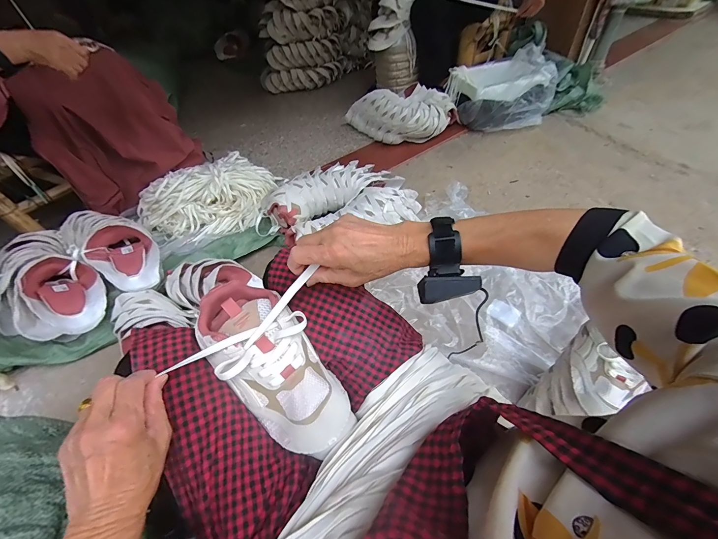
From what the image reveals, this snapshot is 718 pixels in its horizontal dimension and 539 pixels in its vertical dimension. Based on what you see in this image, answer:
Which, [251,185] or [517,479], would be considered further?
[251,185]

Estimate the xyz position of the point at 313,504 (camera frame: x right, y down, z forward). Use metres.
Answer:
(-0.044, 0.226, 0.306)

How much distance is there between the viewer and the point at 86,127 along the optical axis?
0.96 metres

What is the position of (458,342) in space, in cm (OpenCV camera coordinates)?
(25.8, 18.9, 83.0)

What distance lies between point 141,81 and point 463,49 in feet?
4.17

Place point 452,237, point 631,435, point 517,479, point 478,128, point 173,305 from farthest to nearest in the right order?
point 478,128 > point 173,305 > point 452,237 > point 517,479 > point 631,435

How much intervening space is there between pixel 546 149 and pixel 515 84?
284mm

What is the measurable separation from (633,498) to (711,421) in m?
0.06

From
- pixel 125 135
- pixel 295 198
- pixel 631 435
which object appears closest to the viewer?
pixel 631 435

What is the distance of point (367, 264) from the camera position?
357 millimetres

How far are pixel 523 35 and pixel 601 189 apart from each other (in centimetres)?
84.1

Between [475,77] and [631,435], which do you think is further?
[475,77]

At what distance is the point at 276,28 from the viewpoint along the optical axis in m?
1.58

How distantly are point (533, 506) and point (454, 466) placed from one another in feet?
0.19

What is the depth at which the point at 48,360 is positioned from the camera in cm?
77.3

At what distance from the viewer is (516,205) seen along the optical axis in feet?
3.77

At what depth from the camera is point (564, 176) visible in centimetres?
121.7

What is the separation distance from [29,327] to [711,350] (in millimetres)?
1109

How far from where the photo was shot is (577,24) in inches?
57.95

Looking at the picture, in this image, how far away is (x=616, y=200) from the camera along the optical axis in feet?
3.77

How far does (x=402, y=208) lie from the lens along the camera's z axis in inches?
38.91

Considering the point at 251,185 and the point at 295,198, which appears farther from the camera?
the point at 251,185

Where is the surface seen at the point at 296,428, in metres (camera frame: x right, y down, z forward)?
(-0.068, 0.171, 0.343)
